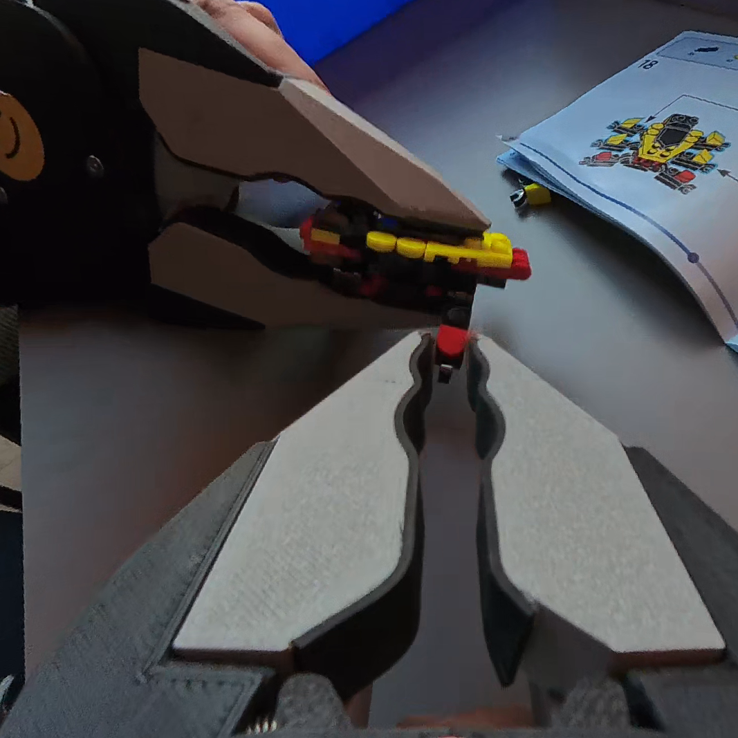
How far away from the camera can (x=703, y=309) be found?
0.544 feet

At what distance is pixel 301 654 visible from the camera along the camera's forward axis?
0.064m

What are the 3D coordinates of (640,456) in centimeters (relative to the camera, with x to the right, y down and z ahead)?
(4.6, 1.5, 8.8)

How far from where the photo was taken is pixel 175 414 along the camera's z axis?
252 mm

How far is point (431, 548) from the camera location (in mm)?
168

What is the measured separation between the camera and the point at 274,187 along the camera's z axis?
31.3 centimetres

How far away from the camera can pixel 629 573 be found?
6.8 centimetres

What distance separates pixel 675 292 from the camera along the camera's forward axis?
0.569ft

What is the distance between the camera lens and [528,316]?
0.640 ft

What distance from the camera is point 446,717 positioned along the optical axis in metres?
0.142

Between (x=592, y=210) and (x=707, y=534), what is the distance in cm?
14.2

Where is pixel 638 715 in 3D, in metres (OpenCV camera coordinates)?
(0.029, 0.038, 0.055)

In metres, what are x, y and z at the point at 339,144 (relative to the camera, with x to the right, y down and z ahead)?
(-0.007, -0.058, 0.150)
